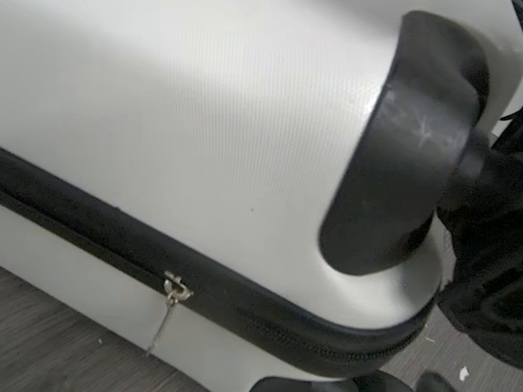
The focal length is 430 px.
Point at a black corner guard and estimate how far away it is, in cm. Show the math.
Position in the image: (395, 159)
Endpoints: (362, 133), (456, 170)
Apparent size = sqrt((456 - 362)^2 + (170 - 133)^2) = 101 px
True size ≈ 2.8 cm
Depth = focal length * true size / apparent size = 430 * 2.8 / 101 = 11.9 cm
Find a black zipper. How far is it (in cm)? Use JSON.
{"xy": [6, 179], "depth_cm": 18.9}
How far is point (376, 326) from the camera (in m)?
0.16
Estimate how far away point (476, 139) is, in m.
0.13
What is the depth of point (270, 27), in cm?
13.2
